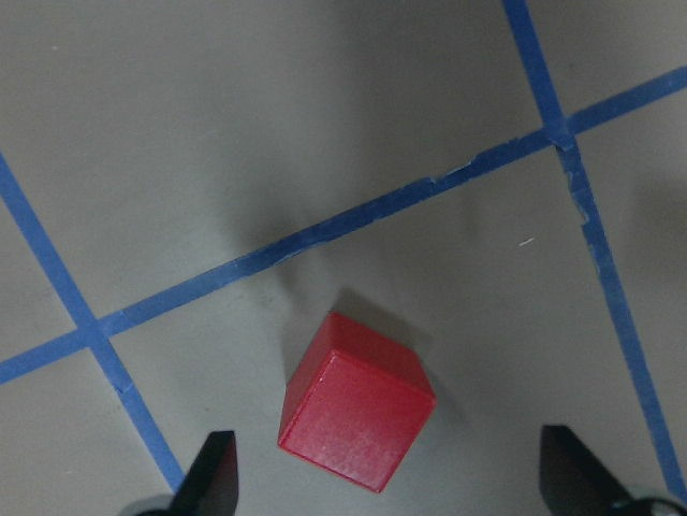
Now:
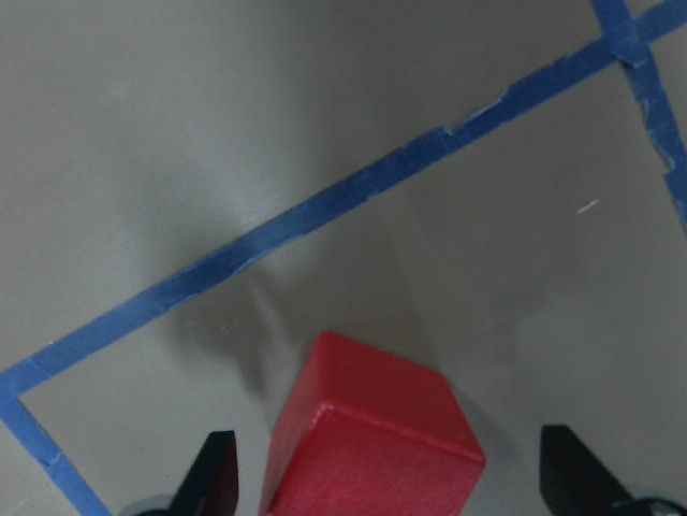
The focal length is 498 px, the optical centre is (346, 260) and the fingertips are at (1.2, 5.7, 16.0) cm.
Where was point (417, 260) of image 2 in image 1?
[403, 267]
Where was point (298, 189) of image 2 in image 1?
[327, 210]
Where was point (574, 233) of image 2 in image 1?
[516, 260]
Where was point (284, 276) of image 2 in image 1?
[310, 269]
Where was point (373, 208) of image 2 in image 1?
[376, 227]
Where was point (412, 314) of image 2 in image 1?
[396, 305]
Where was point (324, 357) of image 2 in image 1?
[333, 325]
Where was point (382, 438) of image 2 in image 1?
[369, 378]
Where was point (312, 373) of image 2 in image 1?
[324, 334]
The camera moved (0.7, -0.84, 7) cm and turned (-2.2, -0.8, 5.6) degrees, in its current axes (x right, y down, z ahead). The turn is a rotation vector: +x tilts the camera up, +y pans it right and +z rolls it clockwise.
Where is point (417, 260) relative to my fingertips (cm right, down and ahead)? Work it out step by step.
In image 1: (403, 267)
Lens distortion: small
Without the rotation = (403, 267) rotated by (2.2, 0.8, -5.6) degrees = (410, 242)
Disparity in y = 242 - 260 = -18 px
Pixels from centre = 242 - 260 = -18 px
Depth = (focal length * move down - pixels from centre * move ahead) / disparity = (498 * (-0.84) - (-18) * 7) / (-18) = (-418.32 - (-126)) / (-18) = -292.32 / (-18) = 16.2 cm
Right of the camera = (x - centre x) * depth / focal length = (417 - 346) * 16.2 / 498 = 2.3 cm
Down from the camera = (y - centre y) * depth / focal length = (260 - 260) * 16.2 / 498 = 0.0 cm
Offset = (right, down, depth) - fingertips = (2.3, 0.0, 16.2) - (1.2, 5.7, 16.0) = (1.1, -5.7, 0.2) cm
Between the fingers? no
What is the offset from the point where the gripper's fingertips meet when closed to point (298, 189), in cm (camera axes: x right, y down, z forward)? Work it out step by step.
In image 1: (327, 210)
Lens distortion: small
Without the rotation = (327, 210) rotated by (2.2, 0.8, -5.6) degrees = (328, 192)
Disparity in x = 328 - 298 = 30 px
Pixels from centre = 328 - 346 = -18 px
Depth = (focal length * move right - pixels from centre * move ahead) / disparity = (498 * 0.7 - (-18) * 7) / 30 = (348.6 - (-126)) / 30 = 474.6 / 30 = 15.8 cm
Right of the camera = (x - centre x) * depth / focal length = (298 - 346) * 15.8 / 498 = -1.5 cm
Down from the camera = (y - centre y) * depth / focal length = (189 - 260) * 15.8 / 498 = -2.3 cm
Offset = (right, down, depth) - fingertips = (-1.5, -2.3, 15.8) - (1.2, 5.7, 16.0) = (-2.7, -8.0, -0.2) cm
Between the fingers? no
